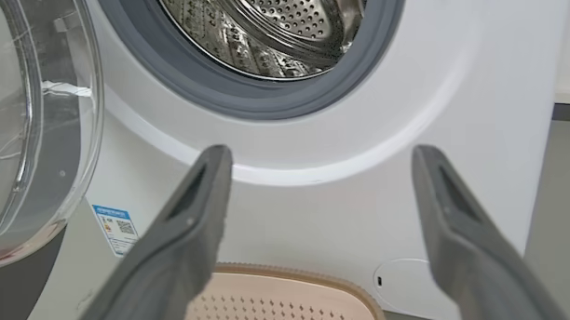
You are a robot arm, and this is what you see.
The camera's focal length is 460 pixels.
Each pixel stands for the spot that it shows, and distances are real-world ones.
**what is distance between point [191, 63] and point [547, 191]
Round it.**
roughly 66 cm

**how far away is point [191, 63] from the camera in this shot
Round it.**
roughly 57 cm

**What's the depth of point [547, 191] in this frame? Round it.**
roughly 82 cm

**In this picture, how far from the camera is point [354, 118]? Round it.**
roughly 49 cm

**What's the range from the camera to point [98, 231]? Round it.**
roughly 89 cm

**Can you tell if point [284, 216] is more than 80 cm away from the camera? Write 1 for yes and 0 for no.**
0

